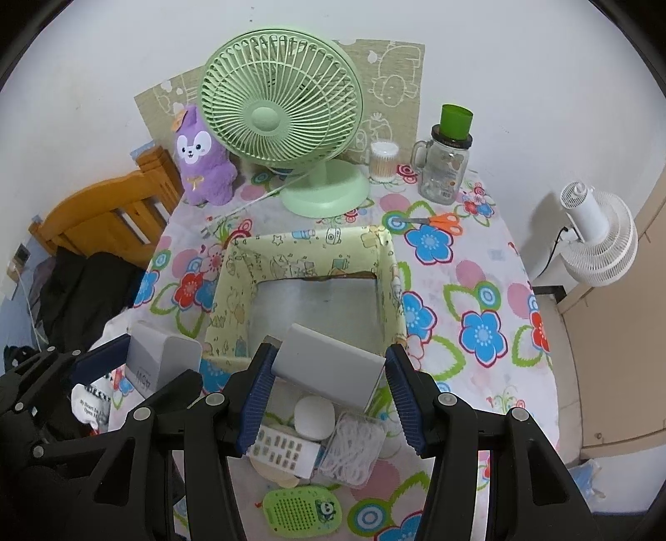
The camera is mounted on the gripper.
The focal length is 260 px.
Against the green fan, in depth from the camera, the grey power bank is closer.
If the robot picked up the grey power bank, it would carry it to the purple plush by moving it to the left in the frame.
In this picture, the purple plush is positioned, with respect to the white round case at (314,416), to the left.
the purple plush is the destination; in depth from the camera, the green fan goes farther
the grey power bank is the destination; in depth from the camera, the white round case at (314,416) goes closer
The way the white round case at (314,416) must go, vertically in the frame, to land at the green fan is up.
